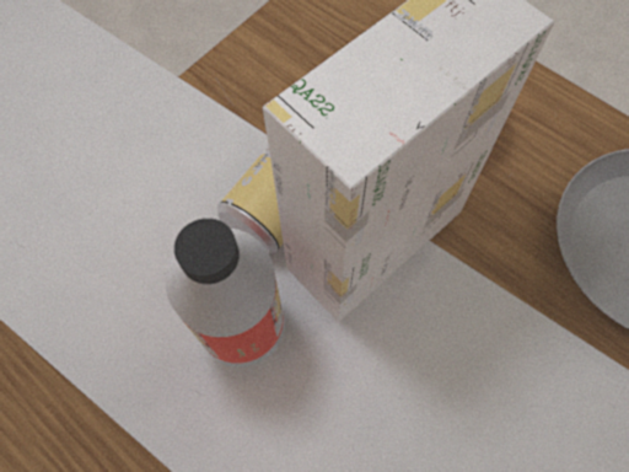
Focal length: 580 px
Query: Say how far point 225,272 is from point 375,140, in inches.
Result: 3.8 inches
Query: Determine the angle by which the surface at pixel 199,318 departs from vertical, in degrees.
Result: 30°
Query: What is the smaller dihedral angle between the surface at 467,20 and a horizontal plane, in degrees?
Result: 0°
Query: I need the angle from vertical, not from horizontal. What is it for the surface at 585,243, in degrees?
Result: 90°
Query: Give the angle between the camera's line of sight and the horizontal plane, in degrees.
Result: 66°
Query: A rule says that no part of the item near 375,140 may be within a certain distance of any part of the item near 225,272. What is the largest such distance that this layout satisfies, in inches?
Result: 0.8 inches
